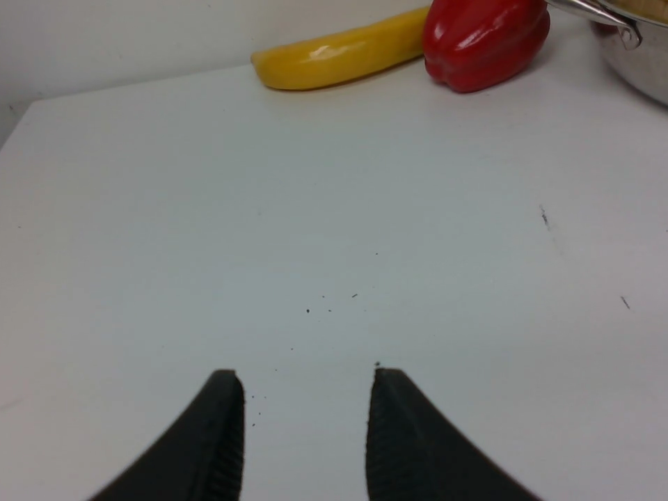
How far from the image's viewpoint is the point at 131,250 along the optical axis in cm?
37.4

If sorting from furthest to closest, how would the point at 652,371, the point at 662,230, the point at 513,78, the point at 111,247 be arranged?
the point at 513,78
the point at 111,247
the point at 662,230
the point at 652,371

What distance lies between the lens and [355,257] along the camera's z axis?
1.125 ft

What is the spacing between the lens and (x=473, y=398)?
10.60 inches

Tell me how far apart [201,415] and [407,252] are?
0.255 m

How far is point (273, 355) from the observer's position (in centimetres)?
29.9

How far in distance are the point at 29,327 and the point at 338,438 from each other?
188 mm

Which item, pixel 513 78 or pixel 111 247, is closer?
pixel 111 247

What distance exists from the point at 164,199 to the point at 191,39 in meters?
0.181

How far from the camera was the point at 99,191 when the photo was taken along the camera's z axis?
1.405 feet

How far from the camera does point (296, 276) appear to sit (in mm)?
338

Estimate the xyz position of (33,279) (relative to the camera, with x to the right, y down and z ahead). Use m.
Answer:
(-0.180, 0.017, 0.367)

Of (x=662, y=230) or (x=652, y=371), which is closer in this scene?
(x=652, y=371)

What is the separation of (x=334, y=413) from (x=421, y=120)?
0.236m

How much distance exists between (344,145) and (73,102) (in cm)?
26.4

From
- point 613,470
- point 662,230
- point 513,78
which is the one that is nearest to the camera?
point 613,470

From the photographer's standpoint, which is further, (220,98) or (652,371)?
(220,98)

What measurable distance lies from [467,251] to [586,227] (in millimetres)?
62

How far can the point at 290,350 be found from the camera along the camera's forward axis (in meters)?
0.301

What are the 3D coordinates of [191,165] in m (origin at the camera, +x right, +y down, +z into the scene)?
(-0.100, -0.060, 0.436)

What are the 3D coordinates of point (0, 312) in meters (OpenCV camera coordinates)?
(-0.191, 0.036, 0.350)

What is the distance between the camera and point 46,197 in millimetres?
432

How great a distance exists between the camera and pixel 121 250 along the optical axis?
37.7 cm
